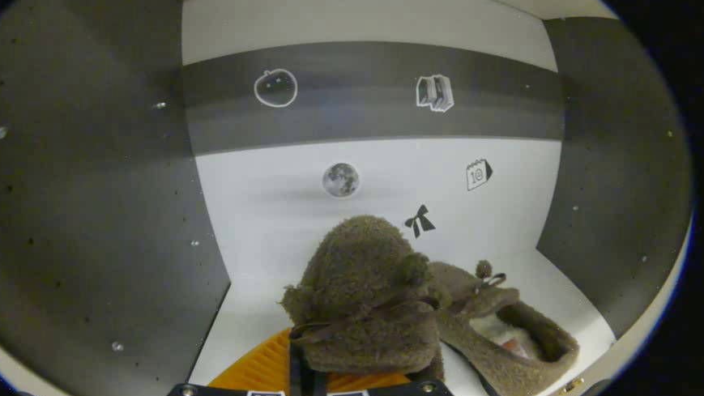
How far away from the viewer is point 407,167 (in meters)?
0.284

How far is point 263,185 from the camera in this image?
27.5 cm

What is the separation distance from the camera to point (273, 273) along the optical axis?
1.084 feet

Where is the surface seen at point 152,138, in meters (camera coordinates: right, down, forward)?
(-0.163, -0.059, 0.163)

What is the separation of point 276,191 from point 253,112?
0.102 metres

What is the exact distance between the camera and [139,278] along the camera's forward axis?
0.436ft

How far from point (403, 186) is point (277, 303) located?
223 mm

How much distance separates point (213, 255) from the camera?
26.8cm

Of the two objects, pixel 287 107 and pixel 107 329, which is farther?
pixel 287 107

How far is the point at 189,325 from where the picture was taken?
18.6 cm

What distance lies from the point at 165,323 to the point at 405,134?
12.25 inches

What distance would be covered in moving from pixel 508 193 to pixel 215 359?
16.74 inches

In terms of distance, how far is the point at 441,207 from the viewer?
312 millimetres

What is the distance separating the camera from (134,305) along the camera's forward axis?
0.119 m

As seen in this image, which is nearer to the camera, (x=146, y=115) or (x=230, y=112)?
(x=146, y=115)

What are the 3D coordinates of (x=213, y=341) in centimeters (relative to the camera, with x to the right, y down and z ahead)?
(-14.3, 18.3, 21.4)

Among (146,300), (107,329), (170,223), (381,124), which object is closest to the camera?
(107,329)

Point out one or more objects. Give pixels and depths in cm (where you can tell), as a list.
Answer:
- white shelf (247,324): 25.1 cm
- back panel (348,171): 27.9 cm
- brown fuzzy shoe (360,291)
- matching brown shoe (498,332)
